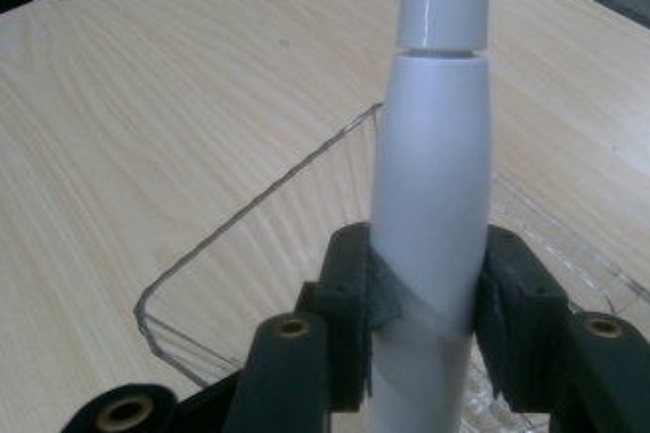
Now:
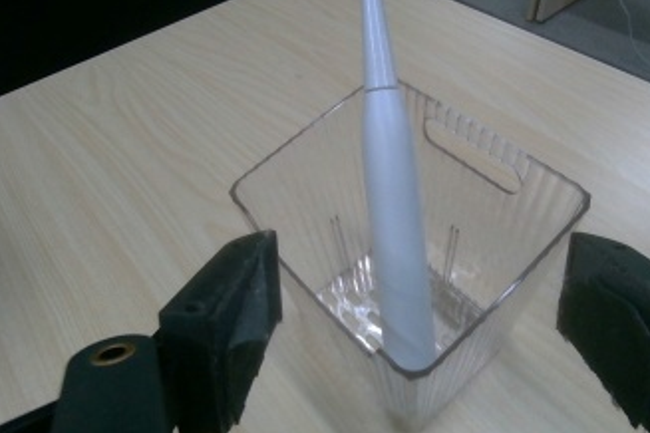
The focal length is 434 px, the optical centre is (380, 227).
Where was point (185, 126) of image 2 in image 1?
[139, 106]
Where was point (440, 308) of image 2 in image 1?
hidden
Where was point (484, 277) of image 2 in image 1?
hidden
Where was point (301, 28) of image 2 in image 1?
out of view
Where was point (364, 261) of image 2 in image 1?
hidden
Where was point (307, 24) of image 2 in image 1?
out of view
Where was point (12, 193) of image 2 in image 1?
out of view
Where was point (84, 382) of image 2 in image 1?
on the gripper
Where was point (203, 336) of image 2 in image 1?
on the gripper
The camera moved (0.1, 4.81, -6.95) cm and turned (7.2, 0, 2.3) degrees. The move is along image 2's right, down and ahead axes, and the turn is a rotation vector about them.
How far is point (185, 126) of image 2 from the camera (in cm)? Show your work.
Match in image 1: (139, 106)
Lens distortion: small
Without the rotation = (139, 106) rotated by (-7.2, 0, -2.3) degrees = (142, 172)
Parallax in y = 172 - 126 = 46 px
Pixels from centre = 172 - 227 = -55 px
Depth = (focal length * move down - pixels from centre * move ahead) / parallax = (434 * 4.81 - (-55) * (-6.95)) / 46 = (2087.54 - 382.25) / 46 = 1705.29 / 46 = 37.1 cm
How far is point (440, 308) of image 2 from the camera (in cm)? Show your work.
Match in image 1: hidden, so can't triangulate
Depth: about 25.1 cm
